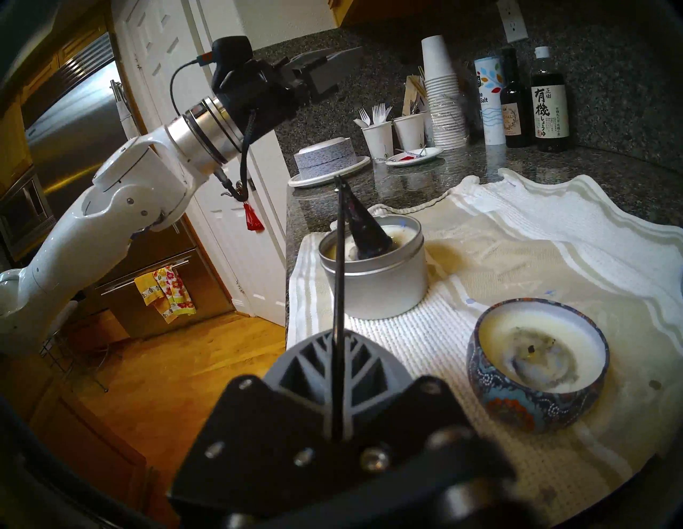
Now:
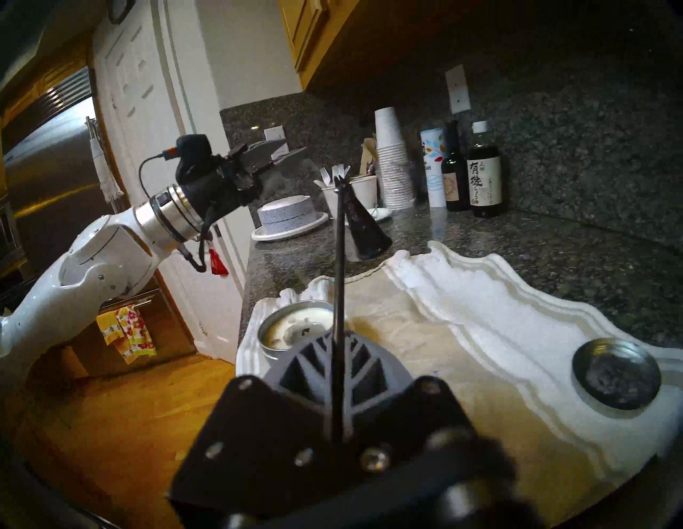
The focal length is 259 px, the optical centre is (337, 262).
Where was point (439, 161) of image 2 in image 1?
[497, 92]
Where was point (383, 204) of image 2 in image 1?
[432, 143]
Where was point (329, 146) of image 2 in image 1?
[368, 85]
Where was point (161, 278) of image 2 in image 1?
[197, 239]
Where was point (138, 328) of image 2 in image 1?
[176, 287]
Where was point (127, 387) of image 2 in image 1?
[167, 345]
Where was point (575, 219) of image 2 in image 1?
[643, 157]
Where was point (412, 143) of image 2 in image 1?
[463, 76]
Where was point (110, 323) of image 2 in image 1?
[149, 284]
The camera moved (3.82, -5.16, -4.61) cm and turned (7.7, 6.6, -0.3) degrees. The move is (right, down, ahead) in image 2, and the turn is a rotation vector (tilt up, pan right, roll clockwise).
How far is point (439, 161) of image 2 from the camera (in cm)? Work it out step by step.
Same point in image 1: (497, 92)
Lens distortion: too large to triangulate
Estimated depth ≈ 67.3 cm
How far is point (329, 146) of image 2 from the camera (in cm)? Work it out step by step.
Same point in image 1: (368, 85)
Lens distortion: too large to triangulate
Estimated depth ≈ 97.2 cm
